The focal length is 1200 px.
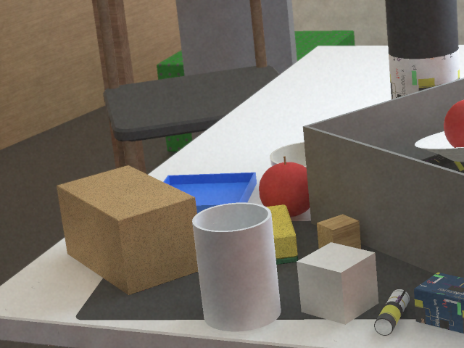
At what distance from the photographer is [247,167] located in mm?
1642

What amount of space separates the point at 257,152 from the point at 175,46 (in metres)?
3.32

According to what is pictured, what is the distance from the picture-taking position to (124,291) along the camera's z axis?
128.3 cm

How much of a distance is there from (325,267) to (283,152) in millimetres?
423

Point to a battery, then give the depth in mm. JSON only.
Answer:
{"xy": [391, 312], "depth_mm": 1134}

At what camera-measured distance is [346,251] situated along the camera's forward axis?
118.7 cm

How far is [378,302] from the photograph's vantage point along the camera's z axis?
119.5 centimetres

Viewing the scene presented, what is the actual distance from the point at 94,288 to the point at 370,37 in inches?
135.06

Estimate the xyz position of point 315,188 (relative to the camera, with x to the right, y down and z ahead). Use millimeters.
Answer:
(97, 17, 1391)

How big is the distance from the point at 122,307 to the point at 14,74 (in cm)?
311.1

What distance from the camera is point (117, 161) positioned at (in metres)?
3.38

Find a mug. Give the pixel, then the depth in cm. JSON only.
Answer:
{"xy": [237, 266], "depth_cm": 114.6}

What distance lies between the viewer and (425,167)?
3.985ft

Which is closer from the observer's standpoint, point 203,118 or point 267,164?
point 267,164

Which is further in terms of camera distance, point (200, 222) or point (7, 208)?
point (7, 208)

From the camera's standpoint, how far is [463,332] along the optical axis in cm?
111.5

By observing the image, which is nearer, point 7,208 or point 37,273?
point 37,273

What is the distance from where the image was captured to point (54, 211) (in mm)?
3569

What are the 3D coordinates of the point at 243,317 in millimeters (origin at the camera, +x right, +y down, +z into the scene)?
(12, 139, 1164)
